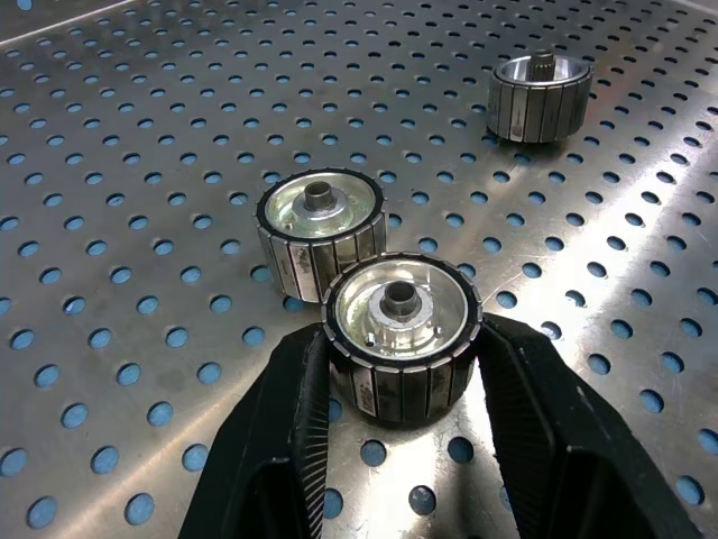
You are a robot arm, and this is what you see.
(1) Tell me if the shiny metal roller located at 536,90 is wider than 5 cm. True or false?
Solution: False.
